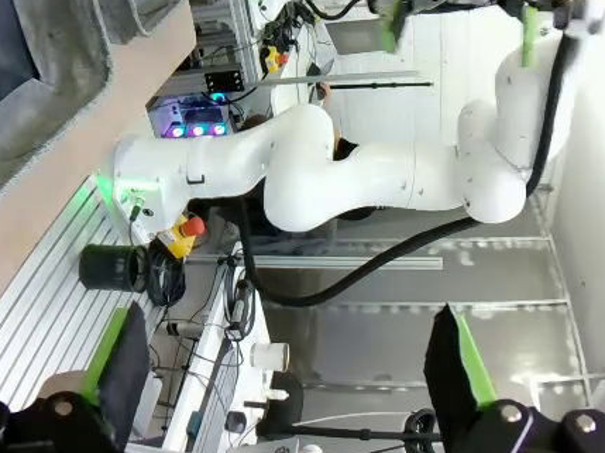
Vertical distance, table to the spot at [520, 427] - 15.6 in
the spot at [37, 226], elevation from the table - 0.0 in
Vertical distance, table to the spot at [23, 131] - 0.7 in
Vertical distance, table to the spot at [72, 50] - 1.6 in
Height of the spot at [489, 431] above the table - 15.3 in
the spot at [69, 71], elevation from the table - 1.3 in
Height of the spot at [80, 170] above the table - 0.0 in
